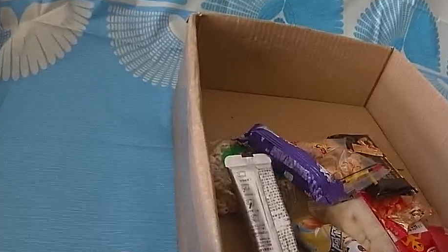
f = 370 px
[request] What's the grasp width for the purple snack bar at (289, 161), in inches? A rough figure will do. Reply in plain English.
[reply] To fit around the purple snack bar at (289, 161), the fingers should spread 1 in.
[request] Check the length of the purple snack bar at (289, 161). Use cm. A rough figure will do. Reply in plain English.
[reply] Along its longest axis, the purple snack bar at (289, 161) measures 11 cm.
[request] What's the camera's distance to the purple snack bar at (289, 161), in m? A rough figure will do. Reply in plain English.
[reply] Relative to the camera, the purple snack bar at (289, 161) sits at a depth of 0.31 m.
